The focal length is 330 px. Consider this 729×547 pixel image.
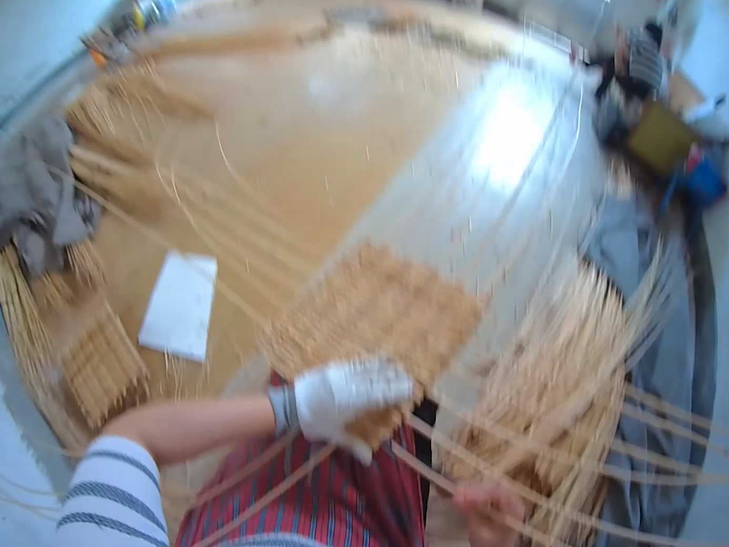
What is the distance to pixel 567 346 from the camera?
846 mm

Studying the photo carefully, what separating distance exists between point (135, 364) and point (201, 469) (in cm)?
38.1

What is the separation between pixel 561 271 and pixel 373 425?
103.5cm

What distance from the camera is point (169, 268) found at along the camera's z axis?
1.009m

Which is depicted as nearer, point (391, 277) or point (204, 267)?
point (391, 277)

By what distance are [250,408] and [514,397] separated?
0.743m

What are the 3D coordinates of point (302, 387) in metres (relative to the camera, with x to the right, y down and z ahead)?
(-0.082, 0.152, 0.407)

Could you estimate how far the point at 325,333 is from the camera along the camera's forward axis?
1.666ft

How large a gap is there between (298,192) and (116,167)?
92.7 centimetres

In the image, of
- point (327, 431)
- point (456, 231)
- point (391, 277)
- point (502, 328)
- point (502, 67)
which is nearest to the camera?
point (327, 431)

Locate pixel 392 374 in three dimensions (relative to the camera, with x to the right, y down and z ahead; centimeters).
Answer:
(3.8, 13.5, 41.9)

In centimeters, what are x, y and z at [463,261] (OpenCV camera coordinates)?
(34.4, -4.2, 108.5)

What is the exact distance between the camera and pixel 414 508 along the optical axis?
0.378 meters

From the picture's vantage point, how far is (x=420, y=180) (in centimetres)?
123.2

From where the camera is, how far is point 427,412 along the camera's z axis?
1.478 feet

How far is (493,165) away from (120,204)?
64.92 inches

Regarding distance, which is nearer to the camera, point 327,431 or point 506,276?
point 327,431

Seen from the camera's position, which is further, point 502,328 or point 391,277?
point 502,328

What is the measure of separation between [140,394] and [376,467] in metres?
0.777

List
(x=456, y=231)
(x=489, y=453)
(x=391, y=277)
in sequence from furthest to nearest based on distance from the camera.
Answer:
1. (x=456, y=231)
2. (x=489, y=453)
3. (x=391, y=277)

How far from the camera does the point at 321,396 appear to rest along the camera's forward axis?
0.391 meters

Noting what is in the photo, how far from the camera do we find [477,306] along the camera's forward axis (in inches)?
18.74

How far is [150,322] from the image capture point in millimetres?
916
